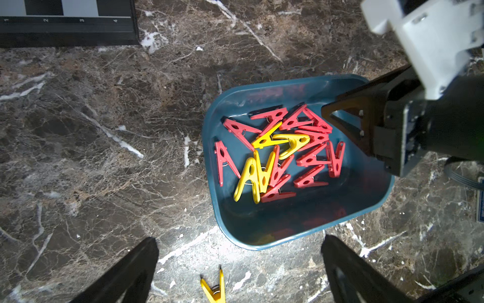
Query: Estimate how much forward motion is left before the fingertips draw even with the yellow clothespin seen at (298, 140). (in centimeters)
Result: ~16.6 centimeters.
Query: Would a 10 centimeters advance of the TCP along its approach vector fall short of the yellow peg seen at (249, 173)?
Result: Yes.
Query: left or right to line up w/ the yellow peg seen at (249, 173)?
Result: Right.
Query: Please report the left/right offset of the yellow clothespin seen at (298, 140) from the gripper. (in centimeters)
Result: 8.9 centimeters to the right.
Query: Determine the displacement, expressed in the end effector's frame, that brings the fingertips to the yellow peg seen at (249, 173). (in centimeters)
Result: 1.7 centimeters to the right, 5.0 centimeters down, 13.5 centimeters forward.
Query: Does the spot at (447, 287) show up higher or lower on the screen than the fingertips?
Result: Lower.
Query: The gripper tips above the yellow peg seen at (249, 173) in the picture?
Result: No.
